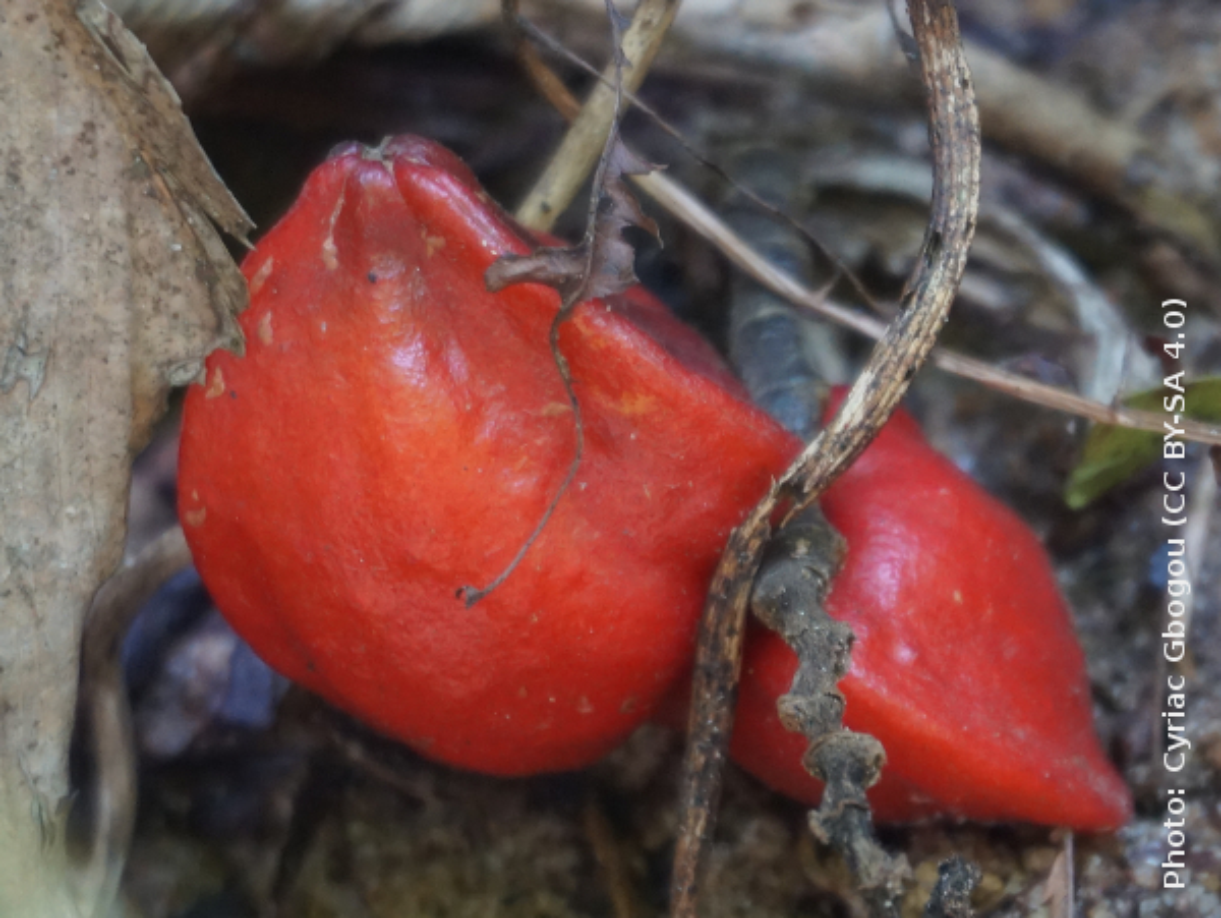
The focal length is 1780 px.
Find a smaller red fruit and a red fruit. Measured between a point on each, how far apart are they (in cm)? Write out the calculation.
Smaller red fruit: pixel (945, 654), depth ≈ 10.9 cm
Red fruit: pixel (460, 475), depth ≈ 10.0 cm
Gap in the image plane ≈ 3.1 cm
Depth gap = 10.9 - 10.0 = 0.9 cm
Total distance = √(gap in the image plane² + depth gap²) = √(3.1² + 0.9²) = 3.2 cm
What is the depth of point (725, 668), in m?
0.106
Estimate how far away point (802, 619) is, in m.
0.100
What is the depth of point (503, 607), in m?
0.102
